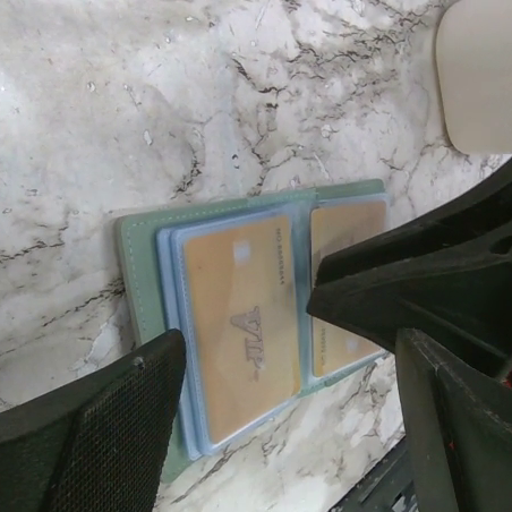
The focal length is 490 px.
Estimate the distance from the camera to the tan-orange plastic credit card at (240, 283).
=> 19.6 cm.
left or right to line up w/ the tan-orange plastic credit card at (240, 283)?
=> Left, I think.
